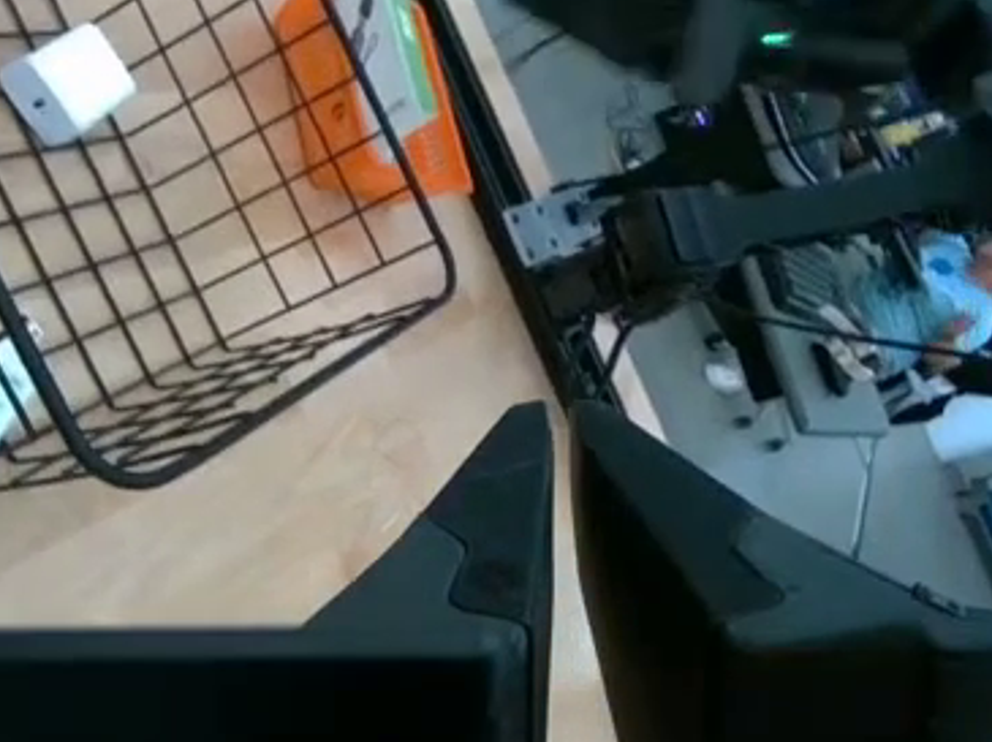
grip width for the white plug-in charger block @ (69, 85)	5 cm
